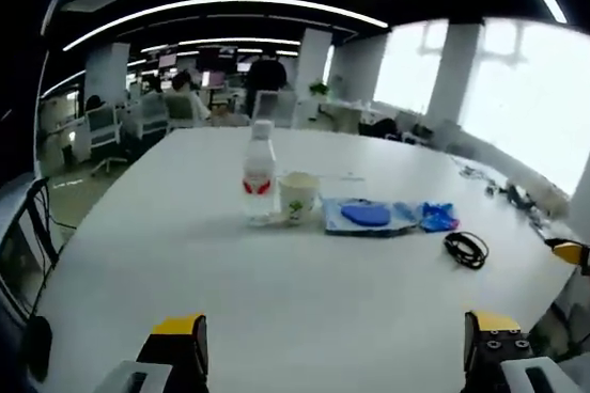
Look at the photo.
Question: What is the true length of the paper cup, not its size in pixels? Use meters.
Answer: 0.093

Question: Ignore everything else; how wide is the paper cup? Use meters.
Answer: 0.058

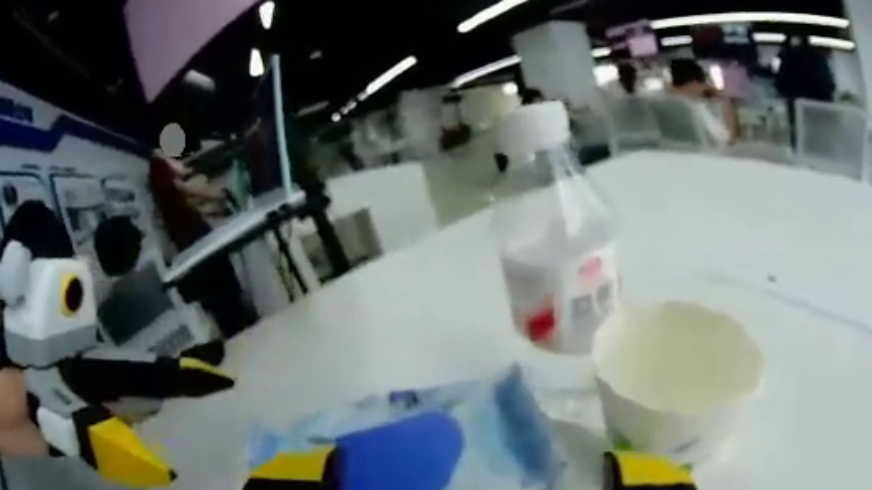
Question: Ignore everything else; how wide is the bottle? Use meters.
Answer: 0.053

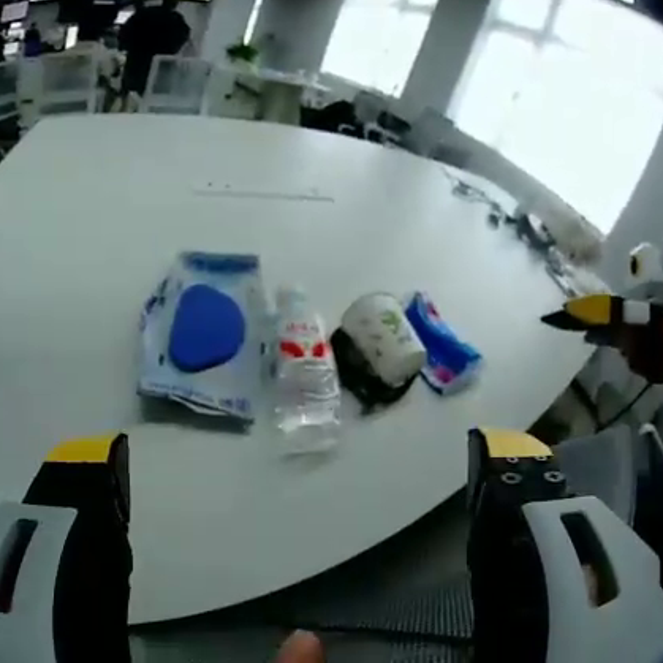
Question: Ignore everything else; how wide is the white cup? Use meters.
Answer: 0.053

